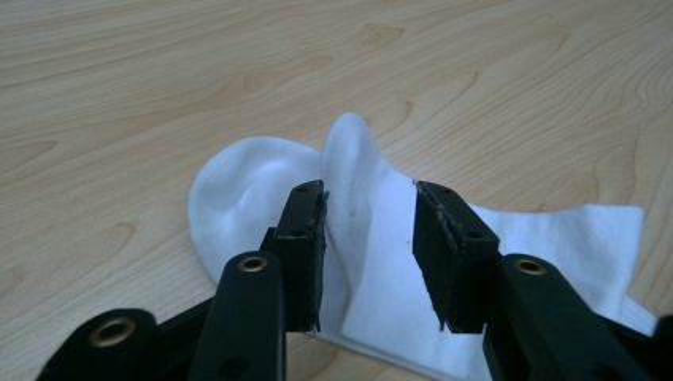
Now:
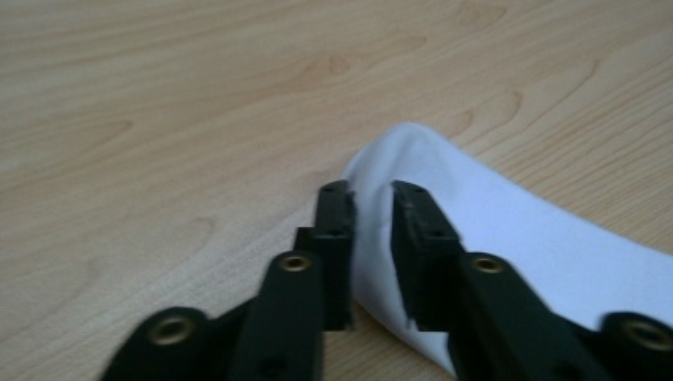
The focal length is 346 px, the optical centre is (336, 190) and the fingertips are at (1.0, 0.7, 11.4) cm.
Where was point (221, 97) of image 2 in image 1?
[142, 116]
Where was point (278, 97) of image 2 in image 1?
[196, 114]
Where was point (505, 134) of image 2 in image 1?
[396, 136]
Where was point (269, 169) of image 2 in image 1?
[186, 177]
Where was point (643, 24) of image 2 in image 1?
[516, 41]
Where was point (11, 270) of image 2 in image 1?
out of view
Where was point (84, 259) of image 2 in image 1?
[8, 267]
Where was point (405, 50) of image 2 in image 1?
[313, 68]
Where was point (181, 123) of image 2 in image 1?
[104, 140]
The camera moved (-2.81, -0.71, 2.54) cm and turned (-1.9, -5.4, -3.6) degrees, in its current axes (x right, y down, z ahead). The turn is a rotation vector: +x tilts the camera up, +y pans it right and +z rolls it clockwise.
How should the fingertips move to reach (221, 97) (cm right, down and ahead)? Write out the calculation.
In image 1: (142, 116)
Lens distortion: small
Corrected for the turn = (142, 116) rotated by (1.9, 5.4, 3.6) degrees = (187, 97)
Shift in x = 187 - 221 = -34 px
Pixels from centre = 187 - 336 = -149 px
Depth = (focal length * move right - pixels from centre * move ahead) / shift = (346 * (-2.81) - (-149) * 2.54) / (-34) = (-972.26 - (-378.46)) / (-34) = -593.8 / (-34) = 17.5 cm
Right of the camera = (x - centre x) * depth / focal length = (221 - 336) * 17.5 / 346 = -5.8 cm
Down from the camera = (y - centre y) * depth / focal length = (97 - 190) * 17.5 / 346 = -4.7 cm
Offset = (right, down, depth) - fingertips = (-5.8, -4.7, 17.5) - (1.0, 0.7, 11.4) = (-6.8, -5.4, 6.1) cm
Between the fingers? no
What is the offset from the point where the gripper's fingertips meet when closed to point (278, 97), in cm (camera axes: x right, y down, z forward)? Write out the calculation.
In image 1: (196, 114)
Lens distortion: small
Corrected for the turn = (196, 114) rotated by (1.9, 5.4, 3.6) degrees = (237, 97)
Shift in x = 237 - 278 = -41 px
Pixels from centre = 237 - 336 = -99 px
Depth = (focal length * move right - pixels from centre * move ahead) / shift = (346 * (-2.81) - (-99) * 2.54) / (-41) = (-972.26 - (-251.46)) / (-41) = -720.8 / (-41) = 17.6 cm
Right of the camera = (x - centre x) * depth / focal length = (278 - 336) * 17.6 / 346 = -3.0 cm
Down from the camera = (y - centre y) * depth / focal length = (97 - 190) * 17.6 / 346 = -4.7 cm
Offset = (right, down, depth) - fingertips = (-3.0, -4.7, 17.6) - (1.0, 0.7, 11.4) = (-4.0, -5.4, 6.2) cm
Between the fingers? no
